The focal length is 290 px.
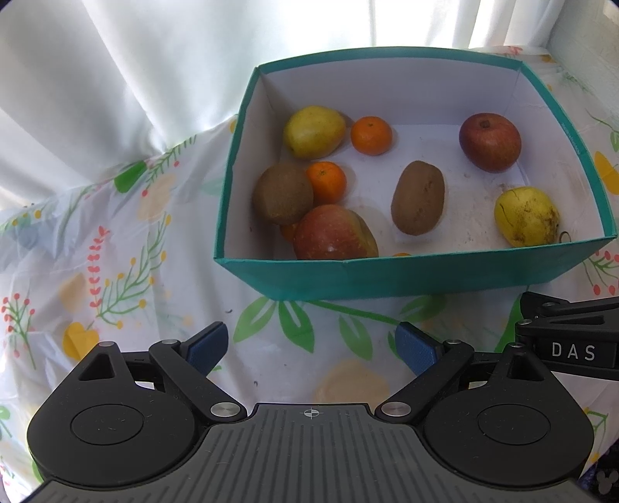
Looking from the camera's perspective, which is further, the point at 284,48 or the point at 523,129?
the point at 284,48

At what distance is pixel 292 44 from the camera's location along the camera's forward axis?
29.1 cm

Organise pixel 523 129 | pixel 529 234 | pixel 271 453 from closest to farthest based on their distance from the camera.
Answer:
pixel 271 453
pixel 529 234
pixel 523 129

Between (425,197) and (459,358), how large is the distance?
176 mm

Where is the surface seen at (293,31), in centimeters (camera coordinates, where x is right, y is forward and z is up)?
(-1.9, 27.2, 27.0)

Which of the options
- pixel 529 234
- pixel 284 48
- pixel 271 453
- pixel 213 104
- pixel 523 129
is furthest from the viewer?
pixel 213 104

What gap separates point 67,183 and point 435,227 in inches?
19.96

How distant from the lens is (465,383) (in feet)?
0.27

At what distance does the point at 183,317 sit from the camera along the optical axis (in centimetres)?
27.1

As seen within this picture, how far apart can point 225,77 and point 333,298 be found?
0.29 metres

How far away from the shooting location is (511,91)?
0.22 meters

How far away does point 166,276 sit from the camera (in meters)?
0.29

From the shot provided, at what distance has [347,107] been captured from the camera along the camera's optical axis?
285 millimetres

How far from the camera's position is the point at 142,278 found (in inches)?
11.79

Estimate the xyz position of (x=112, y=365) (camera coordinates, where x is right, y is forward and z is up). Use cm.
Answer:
(-6.4, 7.2, -3.6)

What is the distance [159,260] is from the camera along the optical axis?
302mm

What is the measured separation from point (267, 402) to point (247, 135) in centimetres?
23.0

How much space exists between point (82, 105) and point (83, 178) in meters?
0.13

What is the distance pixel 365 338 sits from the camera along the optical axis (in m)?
0.23

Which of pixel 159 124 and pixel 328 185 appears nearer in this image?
pixel 328 185

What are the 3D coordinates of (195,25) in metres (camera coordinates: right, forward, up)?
(-0.122, 0.219, 0.248)

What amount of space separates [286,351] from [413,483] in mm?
213

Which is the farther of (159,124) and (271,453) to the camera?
(159,124)
